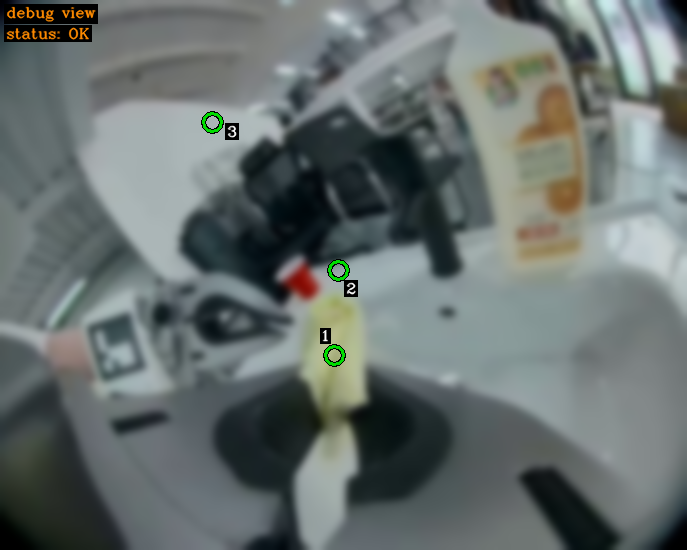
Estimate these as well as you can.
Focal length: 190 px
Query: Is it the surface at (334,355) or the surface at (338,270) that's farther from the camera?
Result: the surface at (338,270)
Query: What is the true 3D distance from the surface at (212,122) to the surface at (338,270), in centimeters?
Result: 358.0 centimetres
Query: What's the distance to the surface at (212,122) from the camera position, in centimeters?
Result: 205.5 centimetres
